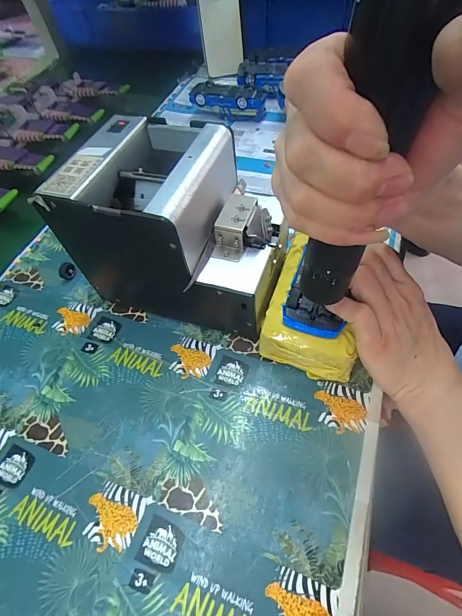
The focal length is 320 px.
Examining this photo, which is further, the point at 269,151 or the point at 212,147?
the point at 269,151

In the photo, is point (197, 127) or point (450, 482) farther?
point (197, 127)

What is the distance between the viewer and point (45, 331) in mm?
346

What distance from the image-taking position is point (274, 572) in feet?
0.71

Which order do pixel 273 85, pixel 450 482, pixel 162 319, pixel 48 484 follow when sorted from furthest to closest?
pixel 273 85, pixel 162 319, pixel 48 484, pixel 450 482

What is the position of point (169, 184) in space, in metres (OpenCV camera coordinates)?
(-0.045, -0.089, 0.230)

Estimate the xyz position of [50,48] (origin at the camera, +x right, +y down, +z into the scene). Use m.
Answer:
(-0.502, -0.724, 0.885)

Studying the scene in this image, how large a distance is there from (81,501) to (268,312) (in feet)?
0.71

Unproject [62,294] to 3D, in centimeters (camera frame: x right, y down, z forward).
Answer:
(-19.9, -1.6, 37.5)

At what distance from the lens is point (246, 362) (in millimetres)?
306

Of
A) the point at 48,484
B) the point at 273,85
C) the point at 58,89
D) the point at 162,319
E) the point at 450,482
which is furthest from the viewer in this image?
the point at 58,89

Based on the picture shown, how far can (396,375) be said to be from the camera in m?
0.26

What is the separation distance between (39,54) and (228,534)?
1.25 metres

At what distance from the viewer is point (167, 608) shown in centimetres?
21.2

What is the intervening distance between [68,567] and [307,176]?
0.988 feet

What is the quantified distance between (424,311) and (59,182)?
1.021 feet

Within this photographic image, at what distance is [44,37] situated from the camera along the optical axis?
0.87 metres

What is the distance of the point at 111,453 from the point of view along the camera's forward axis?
27.0cm

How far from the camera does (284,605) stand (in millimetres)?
207

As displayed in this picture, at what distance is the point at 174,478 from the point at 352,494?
13.8cm

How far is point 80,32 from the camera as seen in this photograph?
892 mm

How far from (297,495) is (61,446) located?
0.665 ft

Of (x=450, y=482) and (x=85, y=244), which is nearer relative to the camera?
(x=450, y=482)
